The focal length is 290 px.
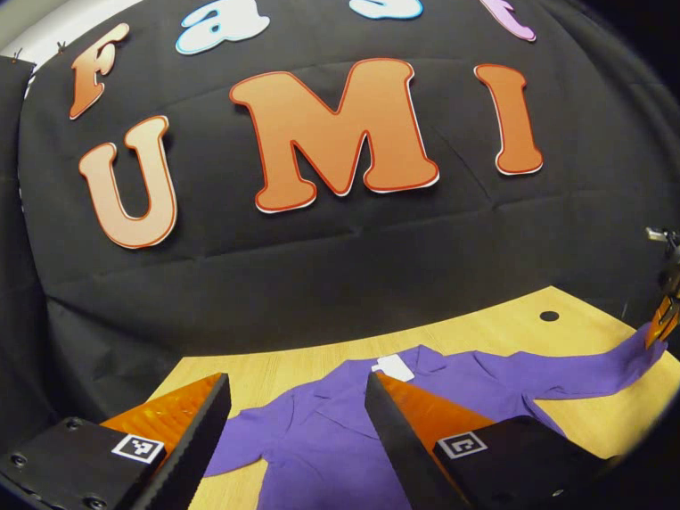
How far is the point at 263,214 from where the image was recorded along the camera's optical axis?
0.571 m

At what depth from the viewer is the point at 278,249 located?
0.602 metres

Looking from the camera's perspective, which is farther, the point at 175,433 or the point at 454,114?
the point at 454,114

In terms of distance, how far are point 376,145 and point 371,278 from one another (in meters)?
0.330

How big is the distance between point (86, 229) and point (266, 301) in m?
0.548

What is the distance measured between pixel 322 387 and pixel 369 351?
0.546 ft

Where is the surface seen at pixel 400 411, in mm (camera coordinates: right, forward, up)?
(29, 105, -76)

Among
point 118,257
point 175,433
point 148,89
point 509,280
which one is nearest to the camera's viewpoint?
point 175,433

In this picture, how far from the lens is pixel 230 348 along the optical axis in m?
0.704

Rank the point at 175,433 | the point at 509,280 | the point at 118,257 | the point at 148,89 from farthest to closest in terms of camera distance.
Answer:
the point at 509,280 → the point at 118,257 → the point at 148,89 → the point at 175,433

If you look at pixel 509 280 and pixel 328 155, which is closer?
pixel 328 155

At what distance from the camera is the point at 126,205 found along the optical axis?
20.91 inches

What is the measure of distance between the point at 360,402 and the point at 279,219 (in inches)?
17.74

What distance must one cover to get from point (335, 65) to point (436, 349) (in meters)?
0.740

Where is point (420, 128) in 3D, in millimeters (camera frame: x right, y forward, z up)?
(176, 522, 291)

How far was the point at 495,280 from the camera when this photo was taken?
0.687m

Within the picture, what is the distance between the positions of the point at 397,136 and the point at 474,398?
1.907ft

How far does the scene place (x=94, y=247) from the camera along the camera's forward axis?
0.550 meters

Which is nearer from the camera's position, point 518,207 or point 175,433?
point 175,433

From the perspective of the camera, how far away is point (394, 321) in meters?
0.707

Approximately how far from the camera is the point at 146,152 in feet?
1.609

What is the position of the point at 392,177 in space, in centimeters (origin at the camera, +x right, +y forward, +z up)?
(11.1, 55.5, 17.6)

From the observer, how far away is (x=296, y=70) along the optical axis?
0.471 metres
